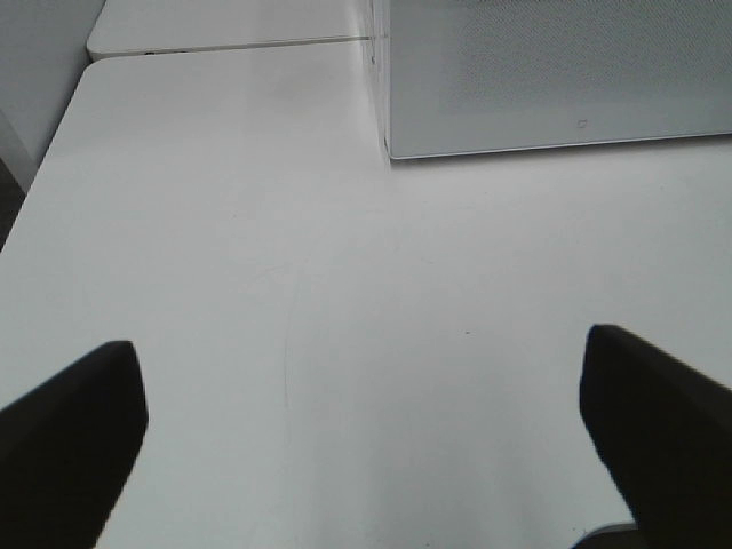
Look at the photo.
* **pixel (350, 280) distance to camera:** 463 mm
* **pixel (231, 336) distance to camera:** 432 mm
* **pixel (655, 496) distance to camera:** 97 mm
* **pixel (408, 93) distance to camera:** 481 mm
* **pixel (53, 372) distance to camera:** 419 mm
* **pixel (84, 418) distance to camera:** 98 mm
